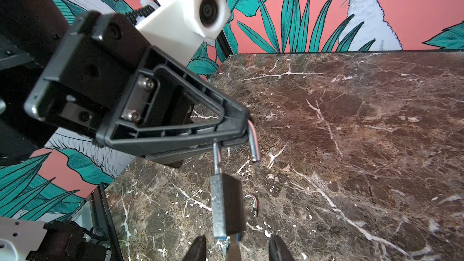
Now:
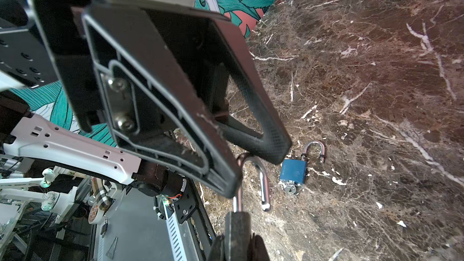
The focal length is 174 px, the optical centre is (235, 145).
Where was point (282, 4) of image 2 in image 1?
[221, 74]
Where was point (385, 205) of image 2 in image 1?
[308, 255]
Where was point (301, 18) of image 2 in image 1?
[235, 87]
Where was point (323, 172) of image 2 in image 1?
[257, 226]
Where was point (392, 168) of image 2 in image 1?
[310, 217]
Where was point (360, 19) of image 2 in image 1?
[277, 92]
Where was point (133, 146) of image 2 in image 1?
moved
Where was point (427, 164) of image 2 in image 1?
[333, 212]
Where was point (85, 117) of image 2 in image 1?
moved
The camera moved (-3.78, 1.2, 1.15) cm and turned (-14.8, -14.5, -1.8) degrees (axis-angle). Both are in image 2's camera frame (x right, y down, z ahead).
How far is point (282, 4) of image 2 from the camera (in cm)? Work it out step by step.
Match in image 1: (221, 74)
Lens distortion: small, but non-square pixels can throw off triangulation
Depth: about 59.6 cm
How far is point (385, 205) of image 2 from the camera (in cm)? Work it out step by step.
Match in image 1: (308, 255)
Lens distortion: small, but non-square pixels can throw off triangulation
Depth: about 23.8 cm
